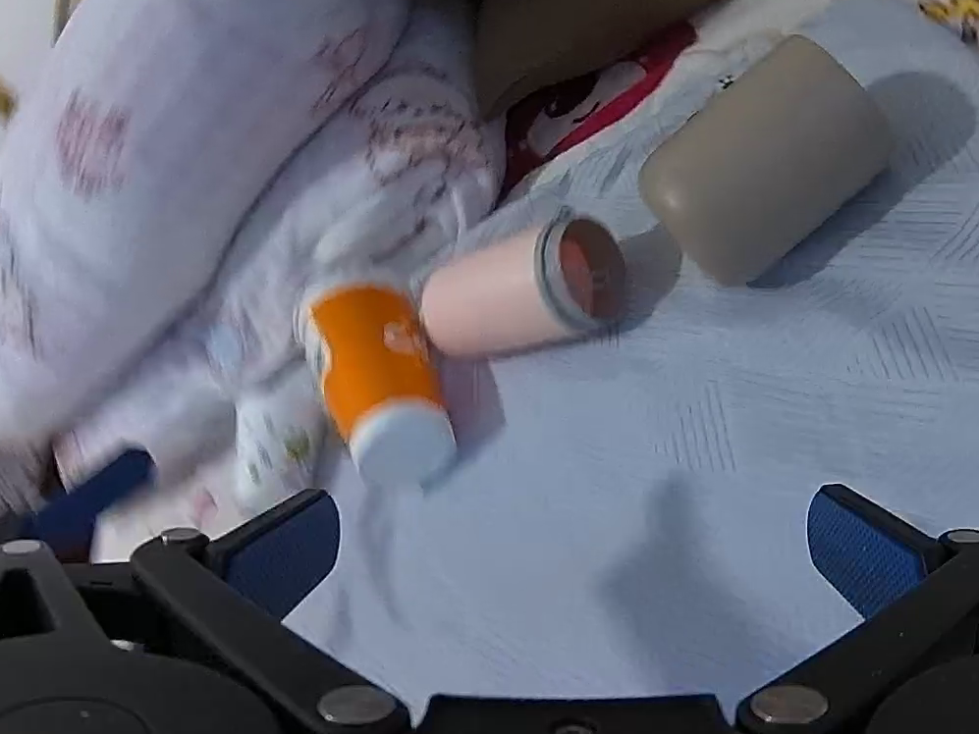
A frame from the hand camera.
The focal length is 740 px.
In image coordinates where y increases downward, which object has the bigger y value: the taupe cup at (766,159) or the orange cup at (378,380)?
(A) the orange cup (B) the taupe cup
A
Which image half, right or left, should the arm drop a lid in so it shares a side with the part of the pale blue cloth at (869,394)?
(A) left (B) right
B
With only the camera's flash as light, would the taupe cup at (766,159) receive more flash light than the small white printed cup at (270,444)?
(A) no (B) yes
B
If this photo were rotated a quarter turn anticlockwise, which part would the pale blue cloth at (869,394) end up in, bottom or top?
(A) top (B) bottom
A
When passing the small white printed cup at (270,444) over to the taupe cup at (766,159), does the object travel leftward in the photo?
(A) no (B) yes
A
